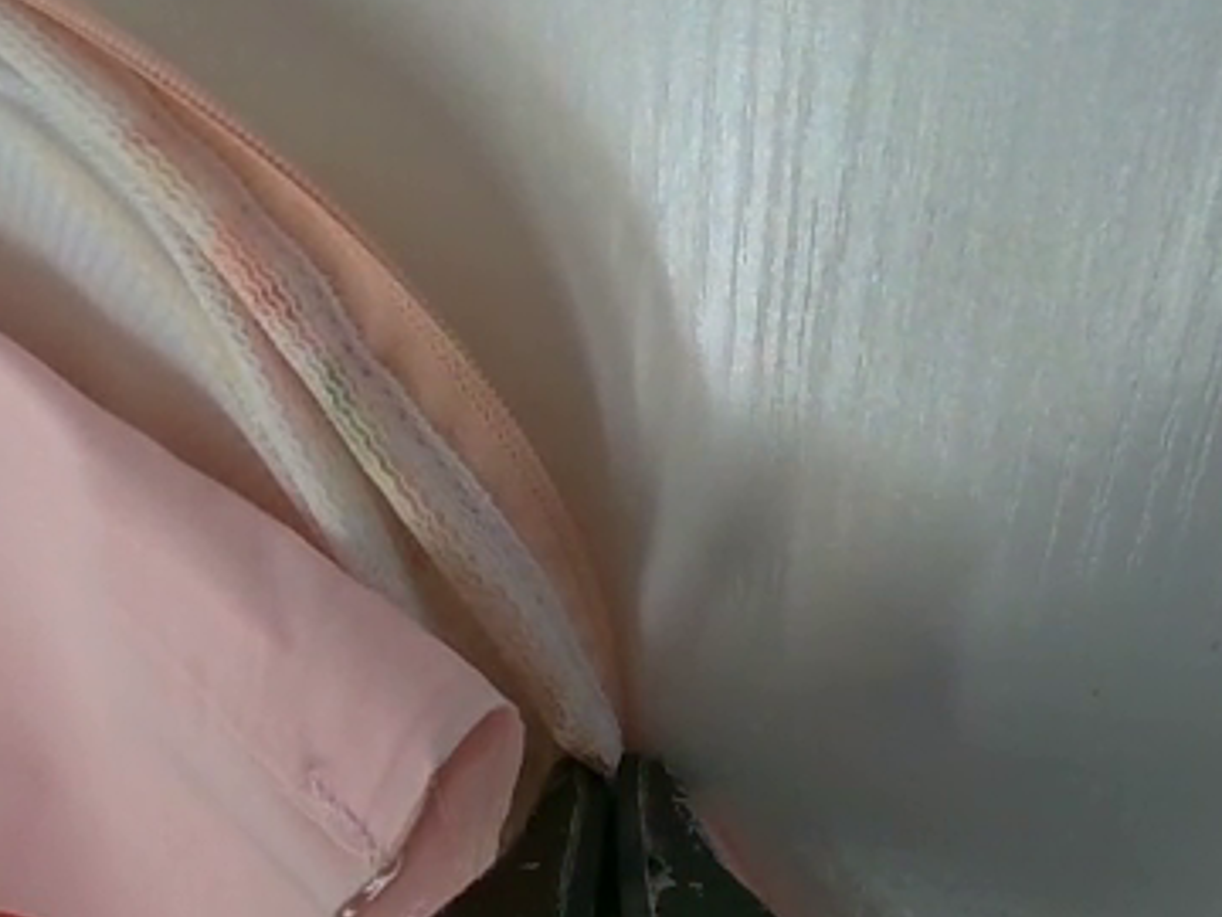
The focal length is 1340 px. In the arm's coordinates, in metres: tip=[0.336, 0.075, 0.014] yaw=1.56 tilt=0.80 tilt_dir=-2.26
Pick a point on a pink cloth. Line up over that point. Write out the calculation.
Pink cloth: pixel (93, 752)
Where the gripper would land: (614, 789)
Offset right in the image ≈ -0.050 m
Offset up in the image ≈ 0.001 m
Image right, in the arm's axes = (cos(yaw), sin(yaw)) = (cos(1.56), sin(1.56)) = (0.011, 1.000)
Image up, in the arm's axes = (-sin(yaw), cos(yaw)) = (-1.000, 0.011)
Move = offset right · image right + offset up · image up = -0.050 · (0.011, 1.000) + 0.001 · (-1.000, 0.011) = (-0.002, -0.050) m
New position = tip + move = (0.336, 0.075) + (-0.002, -0.050) = (0.334, 0.025) m
Length of the move = √((-0.002)² + (-0.050)²) = 0.050 m
Lined up already (within 0.02 m)? 0.050 ≥ 0.02, so no
